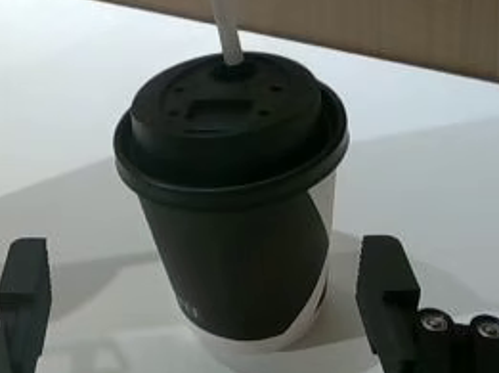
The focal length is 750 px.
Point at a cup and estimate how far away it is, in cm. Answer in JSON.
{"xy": [226, 150], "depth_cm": 25.6}
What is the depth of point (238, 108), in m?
0.281
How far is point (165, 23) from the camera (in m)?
0.615
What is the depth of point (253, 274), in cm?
27.5
